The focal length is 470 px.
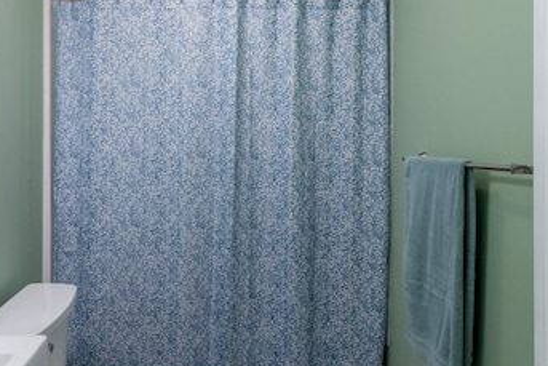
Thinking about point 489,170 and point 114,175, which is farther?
point 114,175

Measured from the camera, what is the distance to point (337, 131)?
2.13m

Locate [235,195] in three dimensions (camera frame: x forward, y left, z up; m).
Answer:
(2.08, 0.18, -0.05)

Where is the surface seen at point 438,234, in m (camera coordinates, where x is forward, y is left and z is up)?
(1.54, -0.48, -0.15)

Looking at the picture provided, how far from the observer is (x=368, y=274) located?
7.15ft

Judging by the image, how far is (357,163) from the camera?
2.16m

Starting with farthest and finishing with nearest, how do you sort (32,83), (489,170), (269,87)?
(269,87)
(32,83)
(489,170)

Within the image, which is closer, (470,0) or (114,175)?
(470,0)

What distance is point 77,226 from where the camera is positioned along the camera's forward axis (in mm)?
1979

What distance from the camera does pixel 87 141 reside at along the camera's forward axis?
197cm

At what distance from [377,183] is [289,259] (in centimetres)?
51

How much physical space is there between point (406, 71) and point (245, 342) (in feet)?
4.43

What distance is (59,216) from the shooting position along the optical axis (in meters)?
1.97

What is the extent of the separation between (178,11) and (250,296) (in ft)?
4.30

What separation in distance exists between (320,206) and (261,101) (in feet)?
1.76

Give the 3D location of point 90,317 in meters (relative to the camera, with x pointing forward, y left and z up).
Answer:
(2.01, 0.83, -0.60)

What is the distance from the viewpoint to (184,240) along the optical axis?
2.06 metres

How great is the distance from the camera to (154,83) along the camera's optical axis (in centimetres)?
201

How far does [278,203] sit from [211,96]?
22.1 inches

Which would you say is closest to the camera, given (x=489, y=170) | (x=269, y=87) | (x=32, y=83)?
(x=489, y=170)

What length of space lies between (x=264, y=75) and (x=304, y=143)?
13.7 inches

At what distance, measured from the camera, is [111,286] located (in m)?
2.02

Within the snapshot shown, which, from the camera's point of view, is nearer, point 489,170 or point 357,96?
point 489,170
